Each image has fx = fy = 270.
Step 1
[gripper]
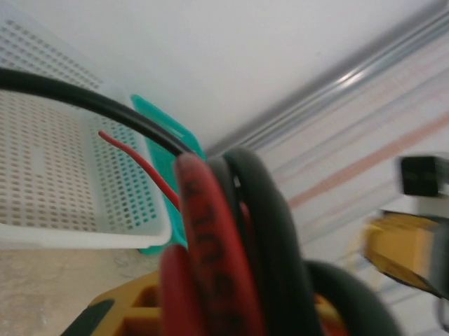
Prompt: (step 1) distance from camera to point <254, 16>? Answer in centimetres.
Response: About 61.3 cm

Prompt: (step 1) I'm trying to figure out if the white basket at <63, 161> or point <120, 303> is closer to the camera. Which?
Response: Point <120, 303>

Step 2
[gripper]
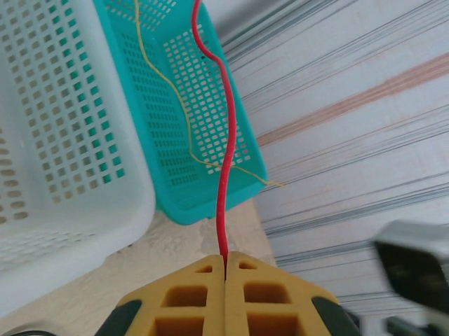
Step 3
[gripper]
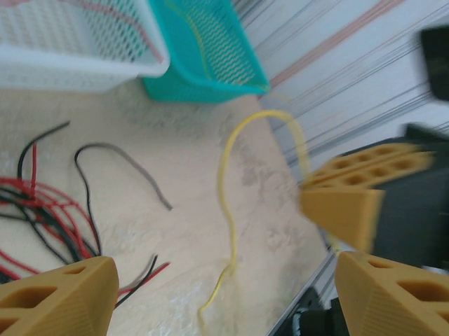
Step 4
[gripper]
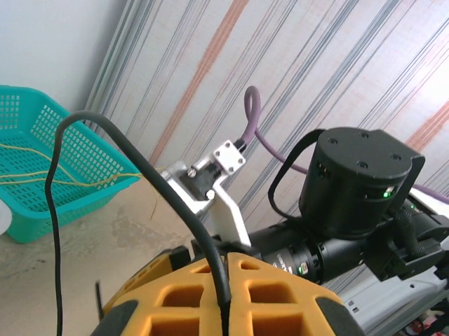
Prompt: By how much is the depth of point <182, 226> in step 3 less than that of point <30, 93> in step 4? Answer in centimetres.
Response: 22.6 cm

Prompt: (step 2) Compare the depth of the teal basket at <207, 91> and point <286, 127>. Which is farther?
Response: Point <286, 127>

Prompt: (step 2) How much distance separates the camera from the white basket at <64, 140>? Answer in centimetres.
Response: About 23.5 cm

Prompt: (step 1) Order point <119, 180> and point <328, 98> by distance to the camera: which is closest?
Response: Point <119, 180>

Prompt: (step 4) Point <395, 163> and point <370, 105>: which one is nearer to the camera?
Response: Point <395, 163>

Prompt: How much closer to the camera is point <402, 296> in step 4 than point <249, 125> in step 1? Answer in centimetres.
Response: 57.3 cm

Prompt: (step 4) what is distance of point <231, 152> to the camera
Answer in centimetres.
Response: About 18.8 cm

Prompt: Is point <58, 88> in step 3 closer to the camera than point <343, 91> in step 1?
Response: Yep

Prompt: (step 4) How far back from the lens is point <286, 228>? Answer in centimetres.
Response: About 21.1 cm

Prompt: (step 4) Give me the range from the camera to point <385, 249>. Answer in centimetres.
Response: About 21.0 cm

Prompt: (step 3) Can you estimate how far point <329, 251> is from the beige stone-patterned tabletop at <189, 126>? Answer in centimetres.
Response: About 48.7 cm

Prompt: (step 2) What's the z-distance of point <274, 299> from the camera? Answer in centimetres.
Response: About 7.2 cm

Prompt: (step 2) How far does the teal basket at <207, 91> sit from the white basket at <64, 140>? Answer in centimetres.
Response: About 28.4 cm

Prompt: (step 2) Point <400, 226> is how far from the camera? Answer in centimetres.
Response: About 16.0 cm

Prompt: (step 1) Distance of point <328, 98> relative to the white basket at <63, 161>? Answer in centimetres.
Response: About 75.9 cm

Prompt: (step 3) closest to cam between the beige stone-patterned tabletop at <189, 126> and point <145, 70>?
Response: Point <145, 70>

